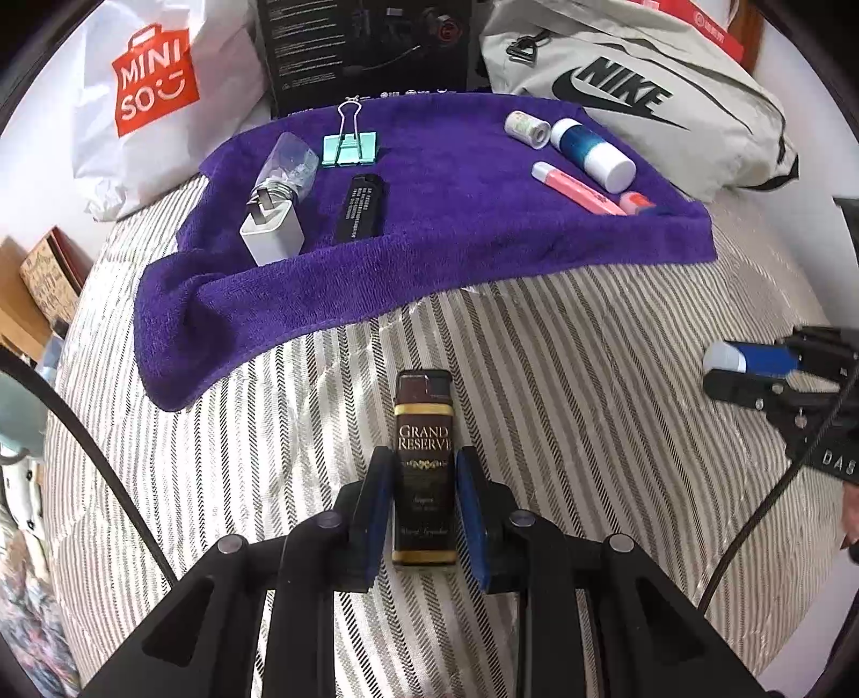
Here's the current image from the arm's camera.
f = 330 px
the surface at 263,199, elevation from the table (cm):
3.6
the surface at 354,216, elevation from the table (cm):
1.7
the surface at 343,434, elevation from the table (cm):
0.0
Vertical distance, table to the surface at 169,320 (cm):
4.4
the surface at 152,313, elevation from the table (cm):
4.9
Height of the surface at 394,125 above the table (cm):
1.6
